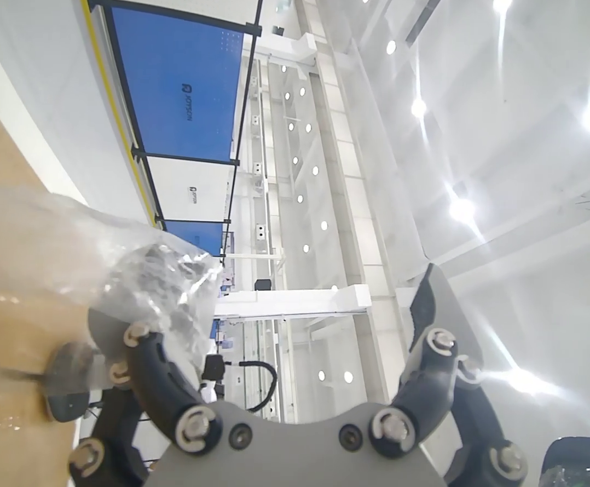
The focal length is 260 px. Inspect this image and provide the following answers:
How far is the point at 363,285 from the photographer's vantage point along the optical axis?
5414 millimetres

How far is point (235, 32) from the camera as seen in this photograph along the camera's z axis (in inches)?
77.49

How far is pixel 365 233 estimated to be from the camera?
227.48 inches

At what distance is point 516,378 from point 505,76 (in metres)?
4.212

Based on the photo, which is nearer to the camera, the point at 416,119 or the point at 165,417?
the point at 165,417

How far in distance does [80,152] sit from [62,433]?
2183mm

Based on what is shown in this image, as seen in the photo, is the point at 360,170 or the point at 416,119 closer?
the point at 416,119

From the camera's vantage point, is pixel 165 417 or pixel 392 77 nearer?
pixel 165 417

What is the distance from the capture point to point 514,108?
346.1 cm

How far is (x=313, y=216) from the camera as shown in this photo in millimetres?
6805

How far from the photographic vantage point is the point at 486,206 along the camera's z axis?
12.715 feet

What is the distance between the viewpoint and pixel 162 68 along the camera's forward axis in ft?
6.938

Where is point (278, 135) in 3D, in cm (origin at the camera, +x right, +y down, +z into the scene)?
(-48.8, -317.7, 774.5)

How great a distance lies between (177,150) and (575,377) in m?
5.404

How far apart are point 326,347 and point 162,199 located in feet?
16.271

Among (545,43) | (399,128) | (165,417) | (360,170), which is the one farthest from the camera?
(360,170)

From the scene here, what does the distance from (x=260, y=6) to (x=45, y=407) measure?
2.473m

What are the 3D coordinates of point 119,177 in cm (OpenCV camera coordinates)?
(-166.1, -62.6, 243.3)

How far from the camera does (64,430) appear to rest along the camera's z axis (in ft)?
0.626

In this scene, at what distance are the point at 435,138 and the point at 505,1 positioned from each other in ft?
6.762

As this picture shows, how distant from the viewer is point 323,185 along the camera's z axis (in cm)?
664.4

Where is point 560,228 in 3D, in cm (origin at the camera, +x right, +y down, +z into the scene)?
(333.5, -18.9, 308.2)

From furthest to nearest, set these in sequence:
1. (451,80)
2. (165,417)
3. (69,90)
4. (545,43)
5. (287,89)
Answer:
1. (287,89)
2. (451,80)
3. (545,43)
4. (69,90)
5. (165,417)
